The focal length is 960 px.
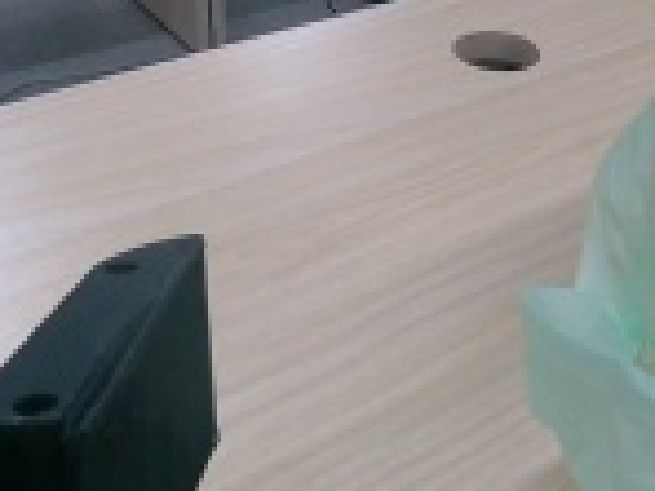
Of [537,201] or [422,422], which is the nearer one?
[422,422]

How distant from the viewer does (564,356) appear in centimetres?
19.7

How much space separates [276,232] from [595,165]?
0.513ft

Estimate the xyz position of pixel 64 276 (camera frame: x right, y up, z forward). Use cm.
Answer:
(-10.1, -1.2, 38.4)

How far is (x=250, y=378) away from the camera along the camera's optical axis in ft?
1.115

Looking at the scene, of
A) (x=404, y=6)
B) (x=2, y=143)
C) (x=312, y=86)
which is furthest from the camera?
(x=404, y=6)

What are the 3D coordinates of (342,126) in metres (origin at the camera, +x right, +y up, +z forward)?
(0.009, 0.059, 0.473)

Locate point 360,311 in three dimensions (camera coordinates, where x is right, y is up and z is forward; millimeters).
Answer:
(14, -25, 367)

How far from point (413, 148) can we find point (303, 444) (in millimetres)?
186

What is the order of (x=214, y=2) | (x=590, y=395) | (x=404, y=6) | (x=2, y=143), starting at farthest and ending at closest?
(x=214, y=2)
(x=404, y=6)
(x=2, y=143)
(x=590, y=395)

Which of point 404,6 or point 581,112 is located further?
point 404,6

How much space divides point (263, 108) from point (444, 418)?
218 millimetres

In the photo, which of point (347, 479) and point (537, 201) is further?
point (537, 201)

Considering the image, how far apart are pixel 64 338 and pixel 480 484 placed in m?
0.241

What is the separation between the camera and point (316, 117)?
1.578 ft

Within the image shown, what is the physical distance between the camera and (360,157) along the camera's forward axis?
45.2 centimetres

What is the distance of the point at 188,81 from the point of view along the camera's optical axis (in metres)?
0.508

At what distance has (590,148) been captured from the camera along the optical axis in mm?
457

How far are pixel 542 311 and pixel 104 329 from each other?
144 mm

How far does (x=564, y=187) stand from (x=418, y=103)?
9.6 centimetres

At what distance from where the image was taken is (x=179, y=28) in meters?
1.966

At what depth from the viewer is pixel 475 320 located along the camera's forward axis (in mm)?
362

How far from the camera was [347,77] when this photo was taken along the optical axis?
512mm
